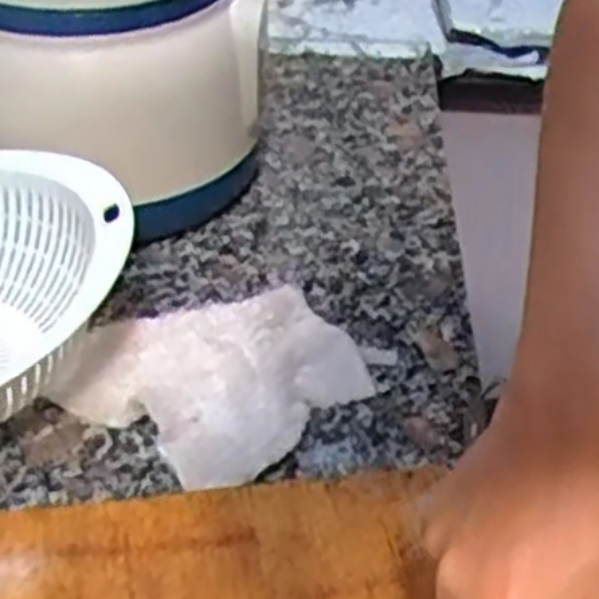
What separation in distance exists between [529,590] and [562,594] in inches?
0.49

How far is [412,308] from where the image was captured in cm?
67.8

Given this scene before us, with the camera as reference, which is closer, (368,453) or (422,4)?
(368,453)

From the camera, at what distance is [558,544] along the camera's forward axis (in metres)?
0.32

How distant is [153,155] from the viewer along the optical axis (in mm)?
695

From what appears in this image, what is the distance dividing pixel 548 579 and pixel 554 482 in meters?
0.03

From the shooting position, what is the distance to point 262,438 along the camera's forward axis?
56.5 cm

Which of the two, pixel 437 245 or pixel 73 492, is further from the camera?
pixel 437 245

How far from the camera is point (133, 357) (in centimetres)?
60.6

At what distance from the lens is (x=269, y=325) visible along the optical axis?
2.052 feet

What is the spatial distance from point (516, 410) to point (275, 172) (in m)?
0.47

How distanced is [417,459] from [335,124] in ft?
1.21

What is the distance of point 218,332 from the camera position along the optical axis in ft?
2.00

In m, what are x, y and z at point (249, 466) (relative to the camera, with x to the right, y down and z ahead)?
(-0.028, 0.094, 0.557)

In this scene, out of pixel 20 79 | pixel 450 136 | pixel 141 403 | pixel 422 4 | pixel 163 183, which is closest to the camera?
pixel 141 403

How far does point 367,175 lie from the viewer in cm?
79.6

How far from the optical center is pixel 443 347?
2.132 feet

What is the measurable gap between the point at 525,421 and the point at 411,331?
31.2 cm

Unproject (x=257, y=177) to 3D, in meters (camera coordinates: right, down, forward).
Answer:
(-0.033, -0.095, 0.778)

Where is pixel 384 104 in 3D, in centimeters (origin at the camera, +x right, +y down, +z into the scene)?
(7.5, -17.1, 87.7)

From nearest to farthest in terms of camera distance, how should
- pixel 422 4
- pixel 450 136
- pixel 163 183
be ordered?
pixel 163 183 → pixel 450 136 → pixel 422 4

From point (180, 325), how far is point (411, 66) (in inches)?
17.10

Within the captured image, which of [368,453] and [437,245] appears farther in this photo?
[437,245]
